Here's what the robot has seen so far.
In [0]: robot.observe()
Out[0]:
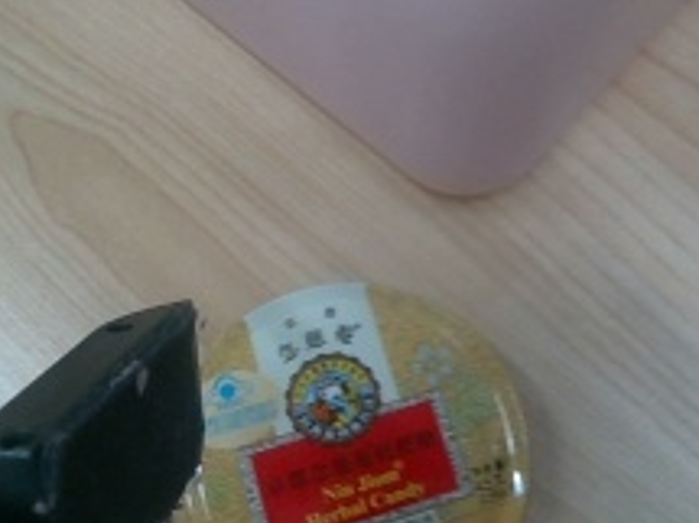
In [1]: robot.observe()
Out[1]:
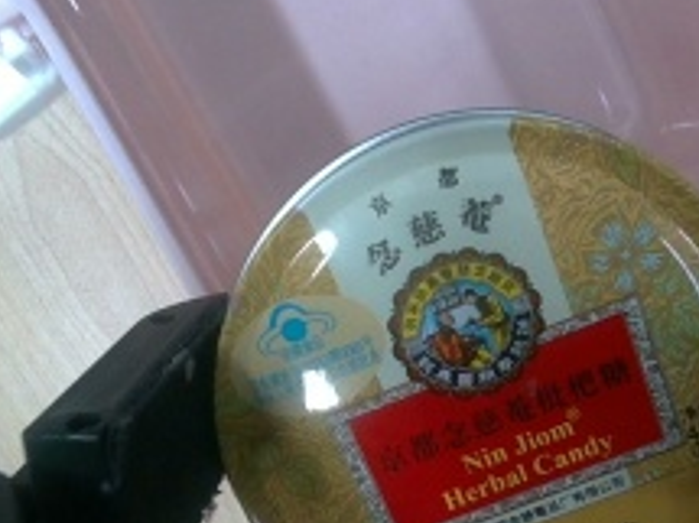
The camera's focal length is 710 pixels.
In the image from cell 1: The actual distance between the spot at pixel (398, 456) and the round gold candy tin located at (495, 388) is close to 1.4 centimetres.
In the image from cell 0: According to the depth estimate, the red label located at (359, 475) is 13.1 centimetres from the camera.
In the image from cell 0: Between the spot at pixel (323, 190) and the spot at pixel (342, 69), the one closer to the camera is the spot at pixel (342, 69).
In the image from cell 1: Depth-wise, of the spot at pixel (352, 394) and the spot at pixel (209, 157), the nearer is the spot at pixel (352, 394).
